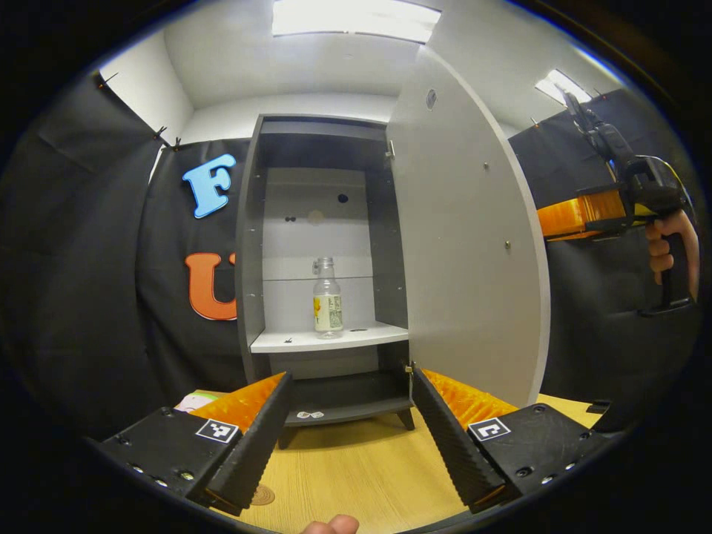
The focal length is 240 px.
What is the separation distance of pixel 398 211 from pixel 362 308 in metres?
0.367

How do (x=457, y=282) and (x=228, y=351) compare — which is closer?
(x=457, y=282)

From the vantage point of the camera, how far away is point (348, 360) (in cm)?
67.8

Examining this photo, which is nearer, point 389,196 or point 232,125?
point 389,196

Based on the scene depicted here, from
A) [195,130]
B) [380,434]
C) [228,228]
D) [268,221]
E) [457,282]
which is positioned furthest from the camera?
[195,130]

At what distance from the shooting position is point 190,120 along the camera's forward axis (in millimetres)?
1218

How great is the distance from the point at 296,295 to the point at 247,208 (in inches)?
13.66

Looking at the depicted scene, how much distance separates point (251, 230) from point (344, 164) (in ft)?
1.419

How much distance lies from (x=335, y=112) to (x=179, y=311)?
1.812 m

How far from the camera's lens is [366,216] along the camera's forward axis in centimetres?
78.0

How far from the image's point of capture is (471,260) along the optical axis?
29.9 centimetres

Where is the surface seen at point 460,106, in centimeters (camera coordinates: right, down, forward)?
(16.2, -28.3, 26.0)

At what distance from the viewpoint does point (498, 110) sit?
1.080m

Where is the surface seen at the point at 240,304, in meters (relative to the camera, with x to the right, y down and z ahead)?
(-0.206, 0.076, 0.384)

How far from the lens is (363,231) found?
0.768 metres

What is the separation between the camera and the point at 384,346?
0.646 metres

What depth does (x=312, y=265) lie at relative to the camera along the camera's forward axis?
27.82 inches

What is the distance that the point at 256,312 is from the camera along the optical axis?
0.525 metres

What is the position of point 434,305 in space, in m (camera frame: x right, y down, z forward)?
(0.137, 0.075, 0.391)

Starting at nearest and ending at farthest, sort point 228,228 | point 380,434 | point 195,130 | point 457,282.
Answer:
1. point 457,282
2. point 380,434
3. point 228,228
4. point 195,130

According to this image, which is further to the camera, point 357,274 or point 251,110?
point 251,110

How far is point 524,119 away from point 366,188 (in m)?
1.554

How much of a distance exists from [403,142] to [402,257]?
0.308 m
